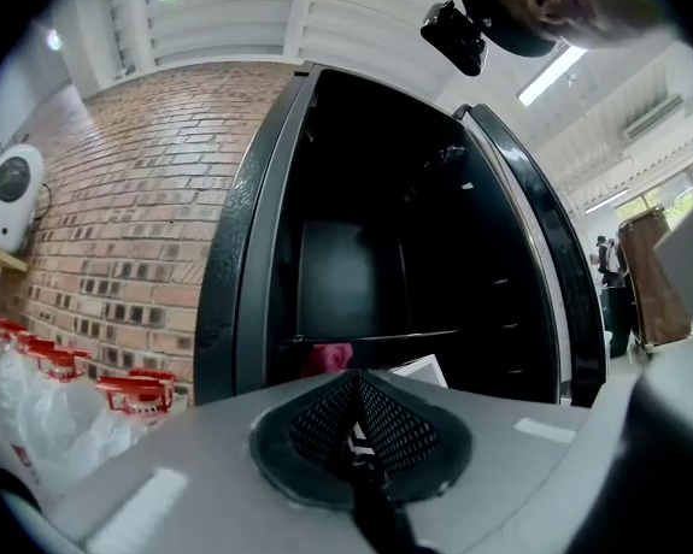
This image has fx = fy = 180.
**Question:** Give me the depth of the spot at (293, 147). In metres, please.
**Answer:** I'd say 0.120 metres.

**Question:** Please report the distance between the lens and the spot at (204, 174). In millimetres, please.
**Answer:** 464 millimetres.

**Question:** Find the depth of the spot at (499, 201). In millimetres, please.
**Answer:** Estimated at 233 millimetres.

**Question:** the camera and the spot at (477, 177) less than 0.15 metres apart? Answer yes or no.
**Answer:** no

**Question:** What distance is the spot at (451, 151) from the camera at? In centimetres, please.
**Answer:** It's about 29.1 centimetres away.

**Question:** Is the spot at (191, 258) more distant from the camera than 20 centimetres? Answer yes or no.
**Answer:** yes

